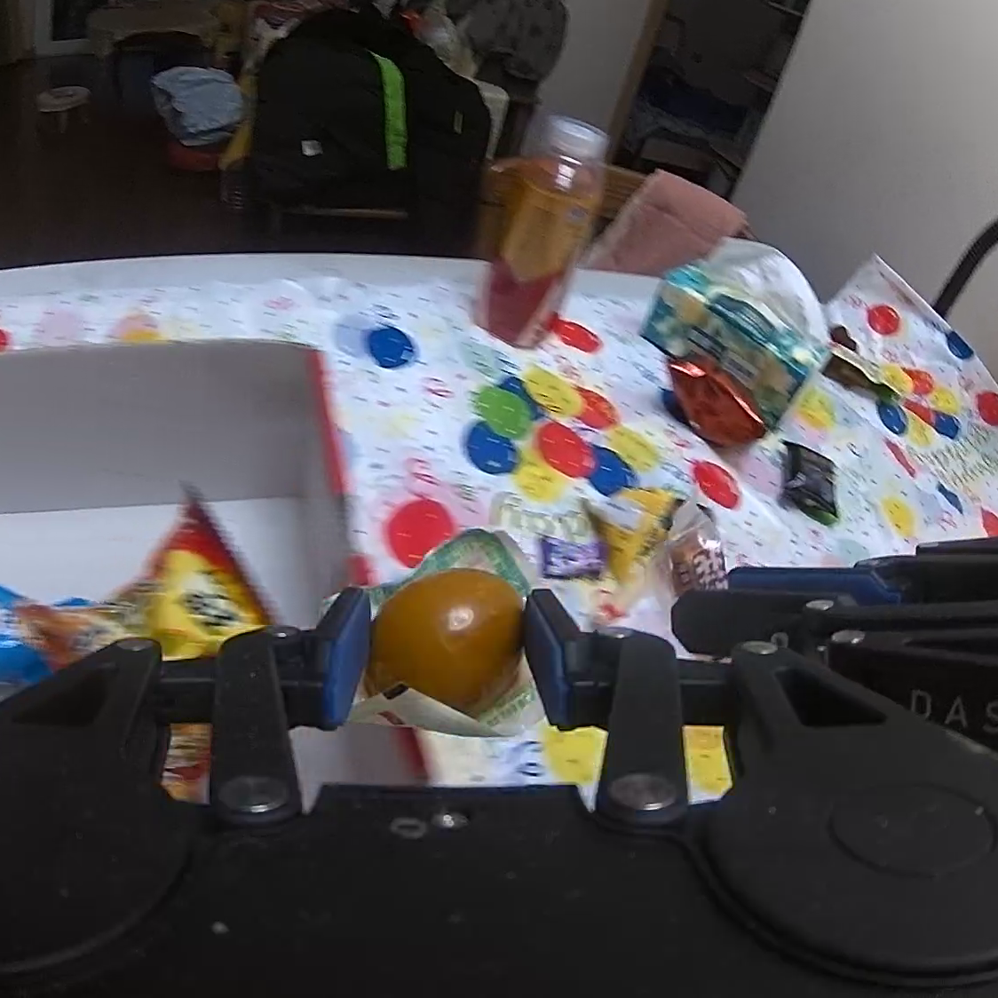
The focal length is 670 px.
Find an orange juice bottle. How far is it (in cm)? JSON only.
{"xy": [556, 190], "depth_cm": 44.9}
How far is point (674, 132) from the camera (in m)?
3.07
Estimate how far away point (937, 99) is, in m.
0.72
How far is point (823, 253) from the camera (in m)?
1.01
